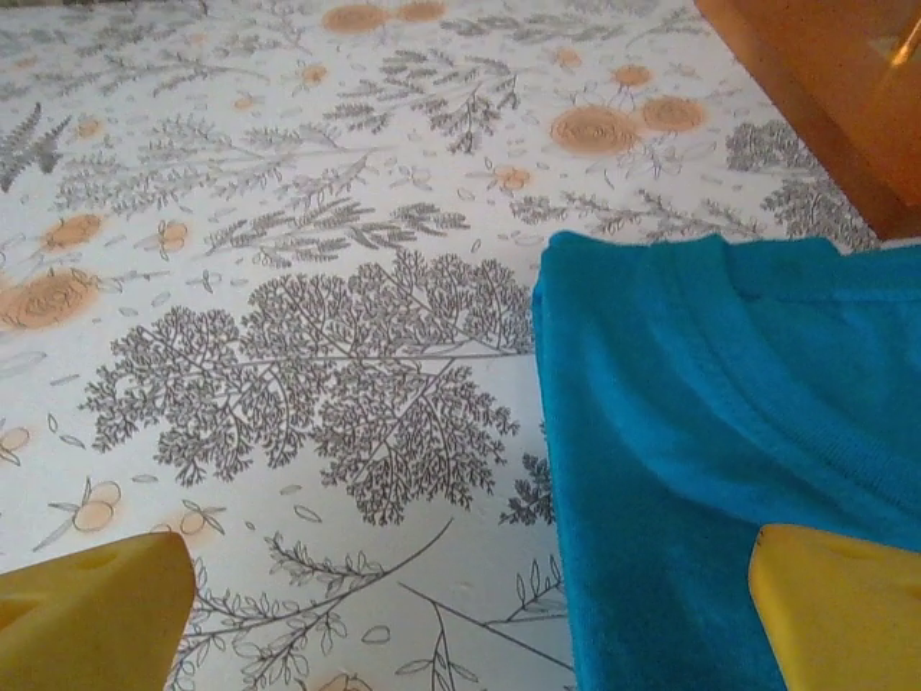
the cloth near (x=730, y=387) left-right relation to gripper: right
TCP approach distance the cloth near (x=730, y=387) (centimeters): 7.5
